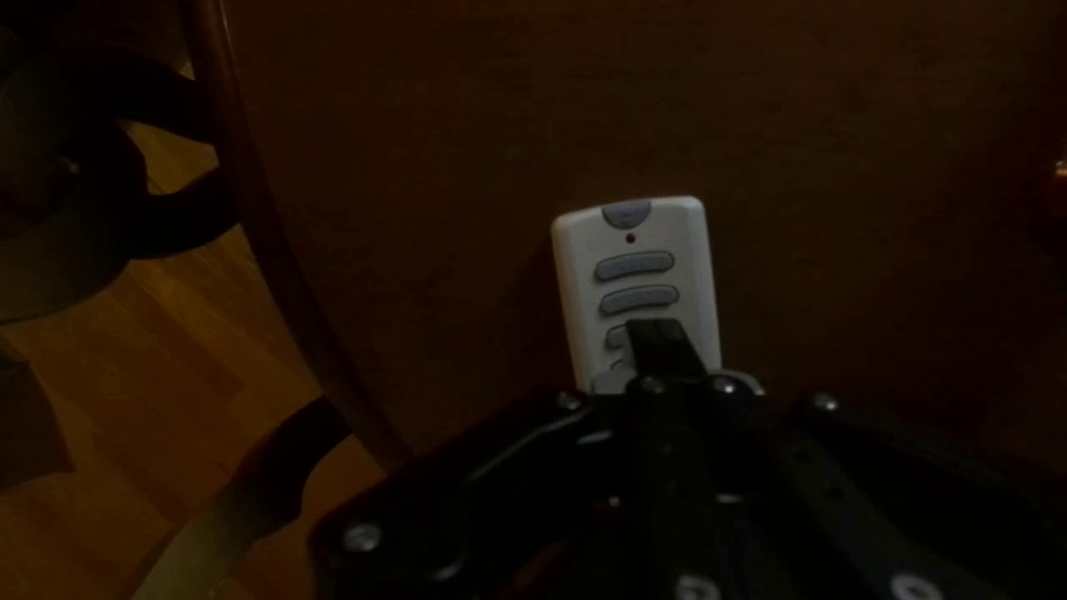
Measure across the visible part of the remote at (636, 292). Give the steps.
Actual size: about 5.0 cm
Opposite edges: (562, 304), (713, 280)
Apparent size = sqrt((713 - 562)^2 + (304 - 280)^2) = 153 px
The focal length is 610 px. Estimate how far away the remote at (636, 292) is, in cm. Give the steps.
Depth = focal length * actual size / apparent size = 610 * 5.0 / 153 = 19.9 cm
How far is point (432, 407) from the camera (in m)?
0.234
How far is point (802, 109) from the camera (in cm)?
20.6
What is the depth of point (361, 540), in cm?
8.5
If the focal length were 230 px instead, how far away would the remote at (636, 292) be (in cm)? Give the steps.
Depth = focal length * actual size / apparent size = 230 * 5.0 / 153 = 7.5 cm
